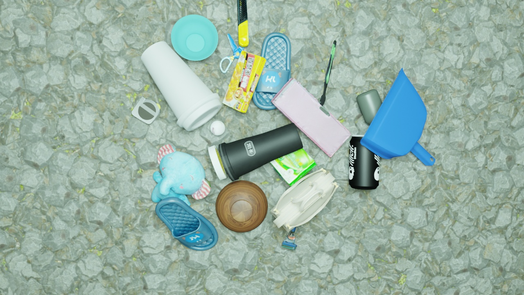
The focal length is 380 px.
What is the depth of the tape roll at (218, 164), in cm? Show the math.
Edge pixels: (210, 146), (222, 180)
Real span across the line of sight: about 9.6 cm
Apparent span = sqrt((222 - 210)^2 + (180 - 146)^2) = 36 px
Distance = focal length * real span / apparent span = 380 * 9.6 / 36 = 101.3 cm
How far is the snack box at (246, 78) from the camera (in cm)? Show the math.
Edge pixels: (255, 54), (233, 109)
Real span across the line of sight: about 15.7 cm
Apparent span = sqrt((255 - 233)^2 + (109 - 54)^2) = 59 px
Distance = focal length * real span / apparent span = 380 * 15.7 / 59 = 101.1 cm
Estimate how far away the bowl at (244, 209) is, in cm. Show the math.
Edge pixels: (215, 206), (267, 206)
Real span across the line of sight: about 14.3 cm
Apparent span = 267 - 215 = 52 px
Distance = focal length * real span / apparent span = 380 * 14.3 / 52 = 104.5 cm
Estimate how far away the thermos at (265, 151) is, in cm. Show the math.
Edge pixels: (222, 163), (300, 137)
Real span across the line of sight: about 21.7 cm
Apparent span = sqrt((300 - 222)^2 + (163 - 137)^2) = 82 px
Distance = focal length * real span / apparent span = 380 * 21.7 / 82 = 100.6 cm
